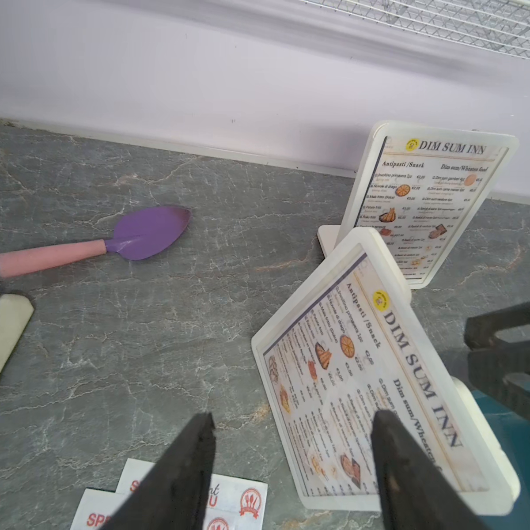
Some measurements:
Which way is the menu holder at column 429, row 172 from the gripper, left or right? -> Right
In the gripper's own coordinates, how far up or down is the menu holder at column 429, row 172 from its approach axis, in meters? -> 0.024 m up
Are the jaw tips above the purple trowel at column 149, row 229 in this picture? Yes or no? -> No
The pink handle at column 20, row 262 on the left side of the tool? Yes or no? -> Yes
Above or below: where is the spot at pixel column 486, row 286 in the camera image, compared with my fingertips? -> Above
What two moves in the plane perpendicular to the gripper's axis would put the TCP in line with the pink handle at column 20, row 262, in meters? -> 0.294 m left; 0.061 m down
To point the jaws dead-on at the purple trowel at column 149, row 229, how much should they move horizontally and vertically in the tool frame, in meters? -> 0.187 m left; 0.058 m down
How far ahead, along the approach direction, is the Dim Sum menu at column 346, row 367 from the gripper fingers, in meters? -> ~0.110 m
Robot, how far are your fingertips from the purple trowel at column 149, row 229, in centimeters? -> ~37.4 cm
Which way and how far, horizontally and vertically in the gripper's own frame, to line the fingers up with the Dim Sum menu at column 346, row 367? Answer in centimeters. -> 4.7 cm right; 8.5 cm down
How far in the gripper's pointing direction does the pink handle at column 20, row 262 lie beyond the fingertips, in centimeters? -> ~23.0 cm
